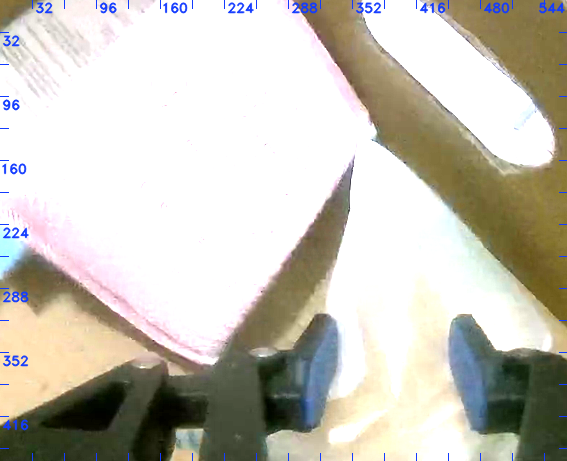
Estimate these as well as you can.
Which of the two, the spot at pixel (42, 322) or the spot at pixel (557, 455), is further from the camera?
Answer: The spot at pixel (42, 322)
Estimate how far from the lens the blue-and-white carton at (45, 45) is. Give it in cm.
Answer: Roughly 17.5 cm
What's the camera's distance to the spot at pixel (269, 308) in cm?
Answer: Roughly 18.5 cm
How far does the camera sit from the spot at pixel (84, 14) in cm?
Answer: Roughly 18.0 cm
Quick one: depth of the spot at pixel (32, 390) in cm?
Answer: Roughly 15.9 cm
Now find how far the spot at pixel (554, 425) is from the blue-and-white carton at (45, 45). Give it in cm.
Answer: Roughly 19.2 cm
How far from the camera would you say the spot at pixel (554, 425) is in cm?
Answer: Roughly 6.5 cm
